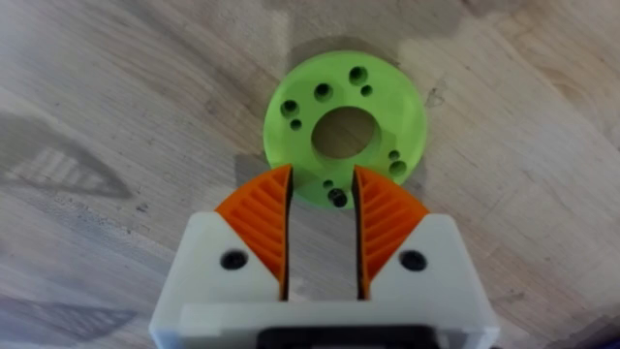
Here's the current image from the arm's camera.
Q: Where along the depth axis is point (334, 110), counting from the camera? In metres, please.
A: That's 0.21 metres.
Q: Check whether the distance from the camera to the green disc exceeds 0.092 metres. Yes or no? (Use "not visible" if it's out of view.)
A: yes
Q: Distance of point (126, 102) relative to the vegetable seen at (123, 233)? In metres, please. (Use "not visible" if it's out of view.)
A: not visible
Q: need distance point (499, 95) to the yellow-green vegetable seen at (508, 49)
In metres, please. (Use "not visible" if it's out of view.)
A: not visible
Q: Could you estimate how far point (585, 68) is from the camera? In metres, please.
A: 0.21 metres.
